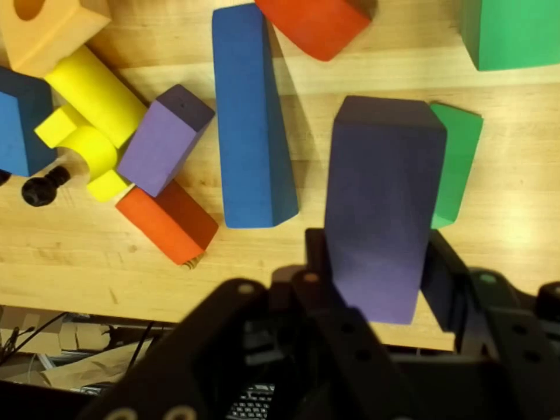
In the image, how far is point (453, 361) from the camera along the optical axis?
3.66 inches

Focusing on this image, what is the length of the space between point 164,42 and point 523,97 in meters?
0.249

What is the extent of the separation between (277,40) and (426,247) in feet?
0.654

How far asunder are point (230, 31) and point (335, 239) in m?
0.191

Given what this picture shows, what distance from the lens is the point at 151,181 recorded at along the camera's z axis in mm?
337

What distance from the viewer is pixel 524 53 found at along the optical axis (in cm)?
19.1

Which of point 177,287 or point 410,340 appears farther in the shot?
point 177,287

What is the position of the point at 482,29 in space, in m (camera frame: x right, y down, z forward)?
(0.091, -0.081, 0.189)

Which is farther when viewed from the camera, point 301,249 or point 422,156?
point 301,249

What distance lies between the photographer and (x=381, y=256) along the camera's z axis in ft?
0.494

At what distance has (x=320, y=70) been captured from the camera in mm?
294

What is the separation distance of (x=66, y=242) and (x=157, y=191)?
186 millimetres

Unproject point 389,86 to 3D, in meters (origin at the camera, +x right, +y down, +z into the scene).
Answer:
(0.075, -0.084, 0.288)

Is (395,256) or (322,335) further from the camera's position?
(395,256)

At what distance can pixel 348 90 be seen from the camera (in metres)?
0.297

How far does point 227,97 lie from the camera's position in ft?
0.948

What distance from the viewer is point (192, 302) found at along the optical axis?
1.537 ft
